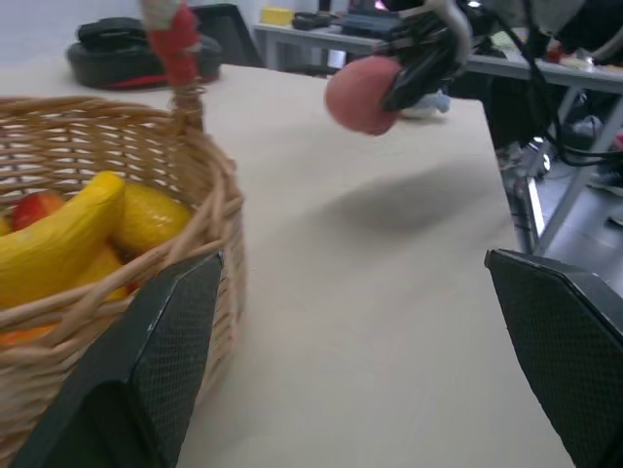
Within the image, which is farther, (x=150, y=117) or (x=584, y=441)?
(x=150, y=117)

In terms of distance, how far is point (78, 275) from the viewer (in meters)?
0.195

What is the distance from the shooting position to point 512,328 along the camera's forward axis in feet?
0.295

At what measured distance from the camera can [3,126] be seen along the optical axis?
0.231m

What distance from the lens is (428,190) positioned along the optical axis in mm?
406

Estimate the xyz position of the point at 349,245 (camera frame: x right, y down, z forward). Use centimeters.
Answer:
(3.1, 0.8, 31.6)

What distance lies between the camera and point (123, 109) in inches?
9.02

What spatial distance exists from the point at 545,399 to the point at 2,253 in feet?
0.649

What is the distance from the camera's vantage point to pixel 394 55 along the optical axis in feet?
1.054

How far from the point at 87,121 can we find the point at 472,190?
364 mm

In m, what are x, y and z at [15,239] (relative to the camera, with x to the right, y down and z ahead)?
(-0.130, 0.002, 0.165)

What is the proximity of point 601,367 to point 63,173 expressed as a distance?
0.297 meters

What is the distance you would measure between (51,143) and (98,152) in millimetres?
29

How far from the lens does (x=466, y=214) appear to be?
377mm

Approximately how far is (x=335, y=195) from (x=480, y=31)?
0.187 m

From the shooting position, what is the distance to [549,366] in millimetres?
75

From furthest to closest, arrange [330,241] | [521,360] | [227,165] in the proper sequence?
[330,241]
[227,165]
[521,360]

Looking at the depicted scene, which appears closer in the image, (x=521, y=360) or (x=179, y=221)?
(x=521, y=360)

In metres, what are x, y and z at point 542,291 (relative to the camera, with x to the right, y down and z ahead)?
(0.047, 0.011, 0.077)

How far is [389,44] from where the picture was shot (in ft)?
1.059

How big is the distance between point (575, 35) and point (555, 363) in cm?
38.2

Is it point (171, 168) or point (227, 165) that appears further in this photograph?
point (171, 168)

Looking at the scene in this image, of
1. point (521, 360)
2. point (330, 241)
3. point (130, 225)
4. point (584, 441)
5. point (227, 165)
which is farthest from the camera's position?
point (330, 241)
